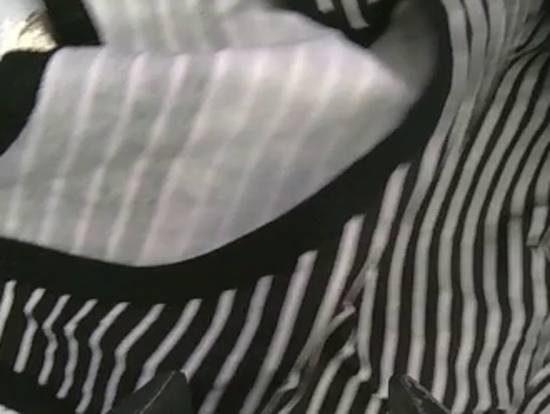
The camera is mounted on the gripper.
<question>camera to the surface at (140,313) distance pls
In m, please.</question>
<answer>0.190 meters.</answer>
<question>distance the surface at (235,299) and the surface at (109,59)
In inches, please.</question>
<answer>2.9 inches.</answer>
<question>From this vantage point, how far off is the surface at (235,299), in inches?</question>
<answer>7.6 inches.</answer>
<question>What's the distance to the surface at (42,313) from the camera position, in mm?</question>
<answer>187 millimeters.</answer>
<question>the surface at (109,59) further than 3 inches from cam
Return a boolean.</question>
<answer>True</answer>
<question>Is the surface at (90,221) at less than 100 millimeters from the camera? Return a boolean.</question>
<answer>False</answer>
